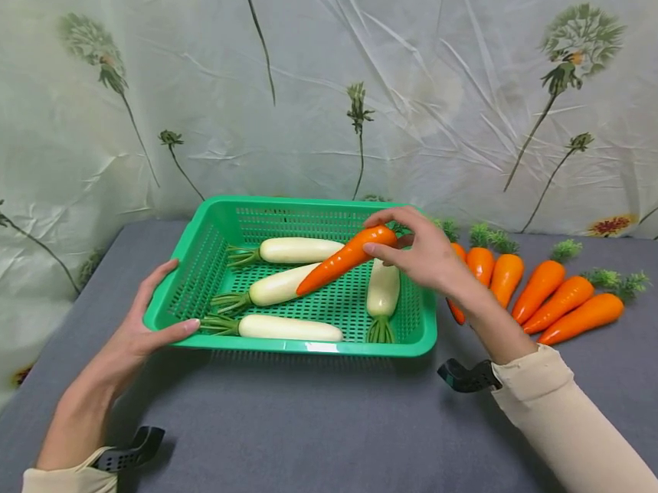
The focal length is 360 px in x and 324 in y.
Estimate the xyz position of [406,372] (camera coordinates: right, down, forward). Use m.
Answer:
(0.109, 0.194, 0.489)

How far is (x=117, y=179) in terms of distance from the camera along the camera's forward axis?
2.137 feet

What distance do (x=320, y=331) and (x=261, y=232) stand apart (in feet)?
0.746

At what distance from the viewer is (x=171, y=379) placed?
49.9 centimetres

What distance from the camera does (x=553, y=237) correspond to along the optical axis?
2.114 ft

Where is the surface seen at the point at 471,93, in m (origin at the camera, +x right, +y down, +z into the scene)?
(0.199, -0.236, 0.482)

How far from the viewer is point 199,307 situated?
528 millimetres

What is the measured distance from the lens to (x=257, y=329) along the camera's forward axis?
49.8 centimetres

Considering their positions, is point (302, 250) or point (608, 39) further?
point (302, 250)

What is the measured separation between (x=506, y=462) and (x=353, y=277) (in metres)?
0.337

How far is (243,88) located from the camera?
517mm

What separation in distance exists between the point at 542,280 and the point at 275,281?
1.359 ft

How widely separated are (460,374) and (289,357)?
0.236 metres

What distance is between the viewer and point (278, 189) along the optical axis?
67.9cm

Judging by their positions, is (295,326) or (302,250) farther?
(302,250)

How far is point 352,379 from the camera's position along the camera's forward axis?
489 mm

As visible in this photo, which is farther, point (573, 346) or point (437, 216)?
point (437, 216)

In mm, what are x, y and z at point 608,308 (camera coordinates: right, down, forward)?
(408, 100, 486)

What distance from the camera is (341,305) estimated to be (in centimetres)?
55.5

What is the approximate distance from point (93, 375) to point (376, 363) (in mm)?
328

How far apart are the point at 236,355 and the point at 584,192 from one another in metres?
0.609
